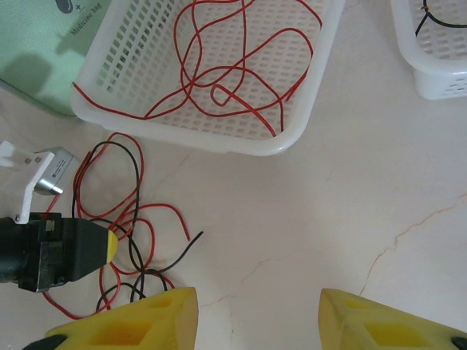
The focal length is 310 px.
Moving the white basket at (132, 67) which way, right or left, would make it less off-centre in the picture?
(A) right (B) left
A
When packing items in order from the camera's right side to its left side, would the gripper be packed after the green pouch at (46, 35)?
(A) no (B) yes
A
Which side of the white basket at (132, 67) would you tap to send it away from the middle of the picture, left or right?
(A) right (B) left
A
